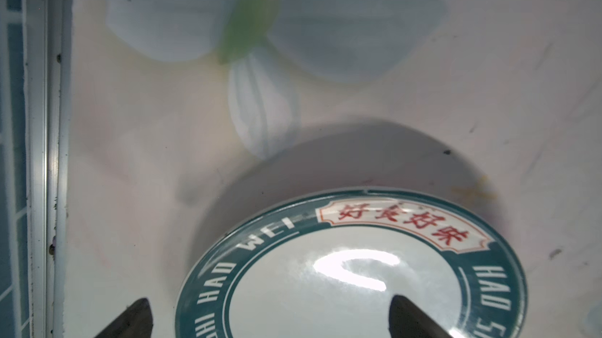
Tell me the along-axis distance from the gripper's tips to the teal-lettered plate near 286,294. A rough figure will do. Around 0.03 m
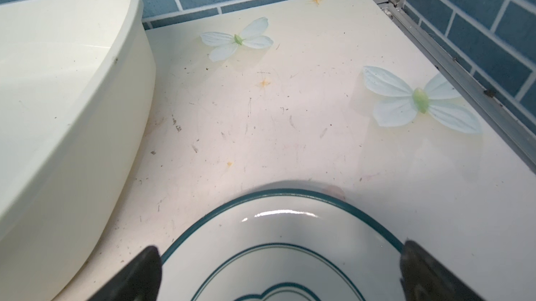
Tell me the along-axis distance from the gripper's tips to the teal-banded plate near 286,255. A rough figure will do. Around 0.04 m
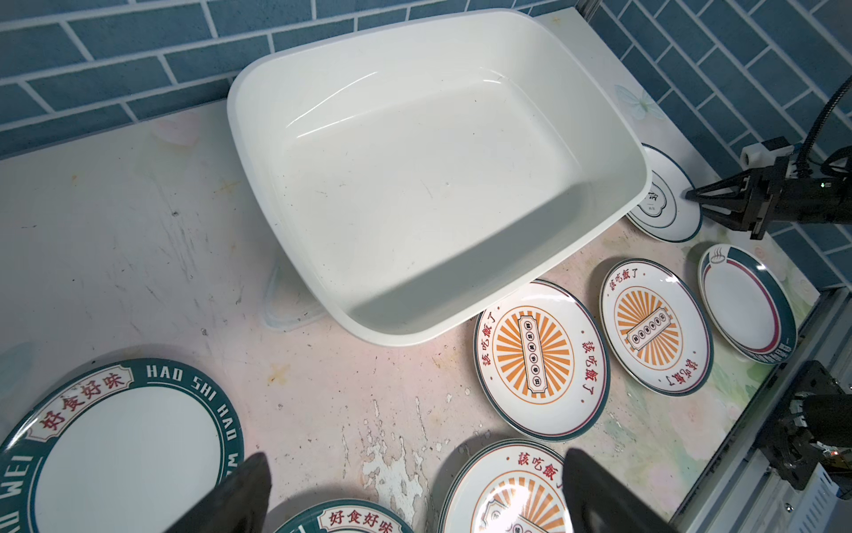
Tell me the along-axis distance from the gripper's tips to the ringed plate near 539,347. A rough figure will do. Around 0.25 m
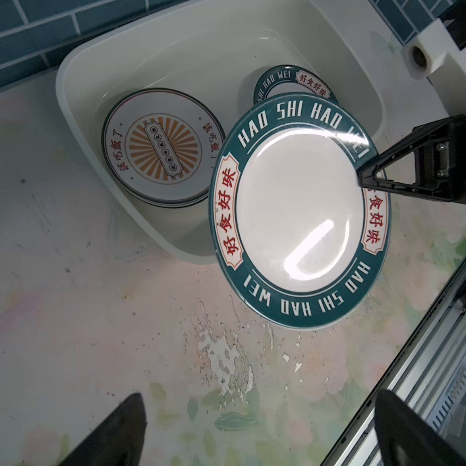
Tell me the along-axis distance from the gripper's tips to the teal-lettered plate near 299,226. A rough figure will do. Around 0.15 m
